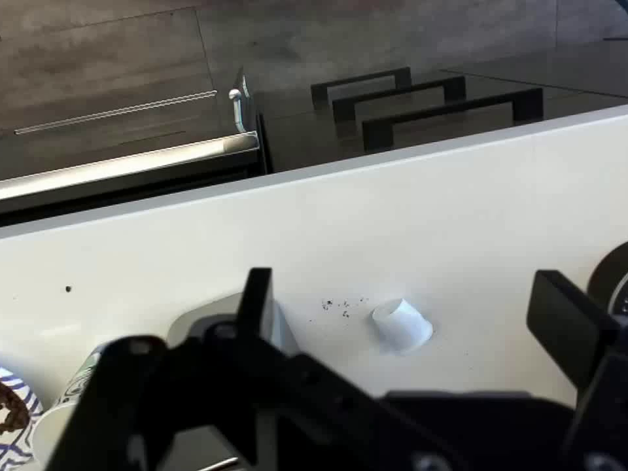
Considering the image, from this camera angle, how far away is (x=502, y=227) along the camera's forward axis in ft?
1.62

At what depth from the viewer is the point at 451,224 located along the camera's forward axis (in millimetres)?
486

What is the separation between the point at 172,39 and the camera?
160.8 centimetres

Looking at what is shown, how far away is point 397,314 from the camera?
1.586 feet

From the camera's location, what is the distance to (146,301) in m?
0.47

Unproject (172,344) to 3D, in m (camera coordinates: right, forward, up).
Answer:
(-0.131, 0.443, -0.101)

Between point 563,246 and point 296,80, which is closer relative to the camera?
point 563,246

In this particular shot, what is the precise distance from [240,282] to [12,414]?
0.28m

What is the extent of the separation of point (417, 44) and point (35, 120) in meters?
1.35

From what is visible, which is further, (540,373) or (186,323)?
(540,373)

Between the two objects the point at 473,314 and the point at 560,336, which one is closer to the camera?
the point at 560,336

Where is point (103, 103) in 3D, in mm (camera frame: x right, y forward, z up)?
(-725, 1650, 454)

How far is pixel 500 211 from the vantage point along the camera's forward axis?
48.7 cm

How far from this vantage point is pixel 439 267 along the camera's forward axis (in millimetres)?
503

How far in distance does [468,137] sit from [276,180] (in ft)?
0.63

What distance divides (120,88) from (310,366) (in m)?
1.76

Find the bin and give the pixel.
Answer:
(198, 320)

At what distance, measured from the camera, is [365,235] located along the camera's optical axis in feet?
1.57

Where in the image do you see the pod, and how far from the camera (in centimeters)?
[401,326], 48.6 centimeters
